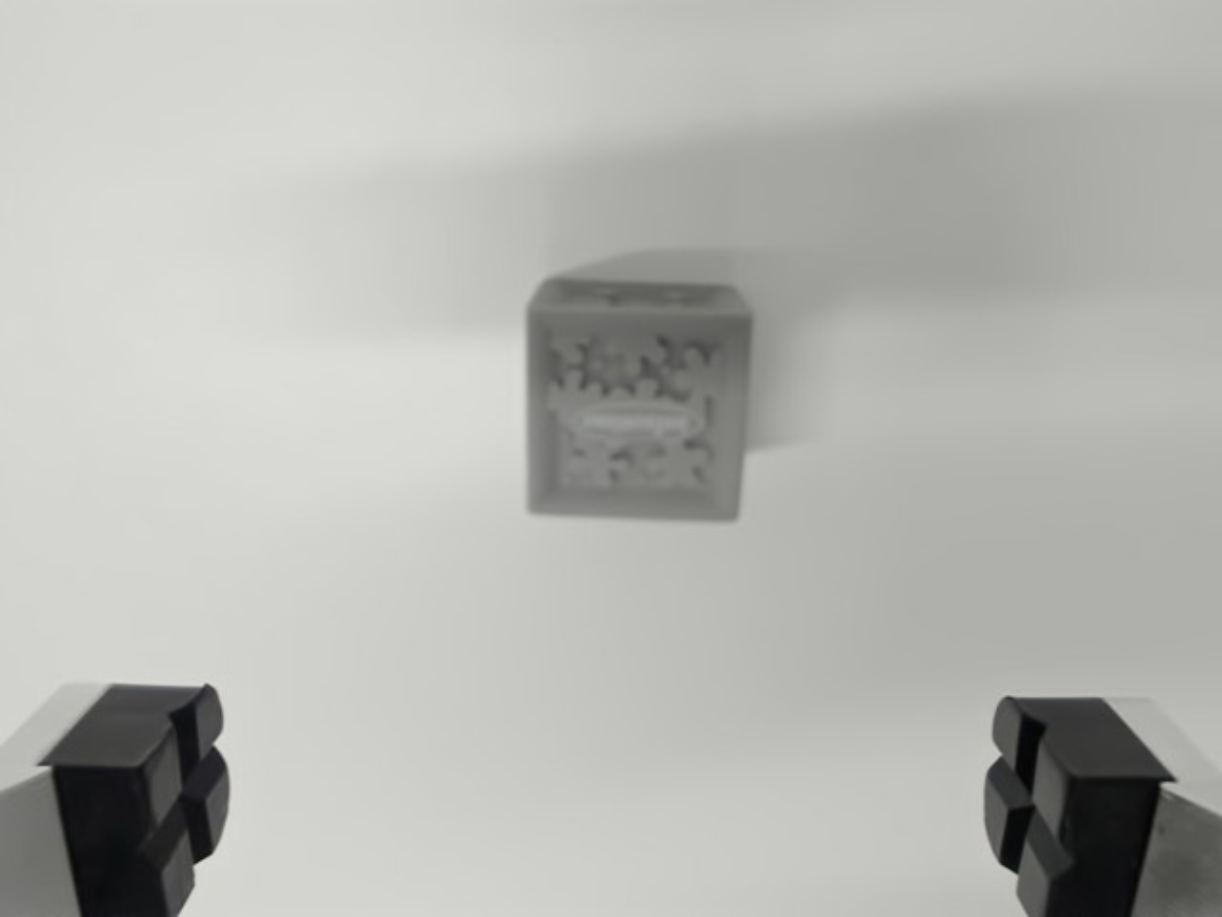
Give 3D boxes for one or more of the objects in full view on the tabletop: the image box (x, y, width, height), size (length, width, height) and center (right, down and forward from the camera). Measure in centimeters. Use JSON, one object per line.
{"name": "gray cube block", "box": [527, 277, 225, 243], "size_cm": [5.5, 5.3, 5.1], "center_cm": [0.8, -1.9, 26.4]}

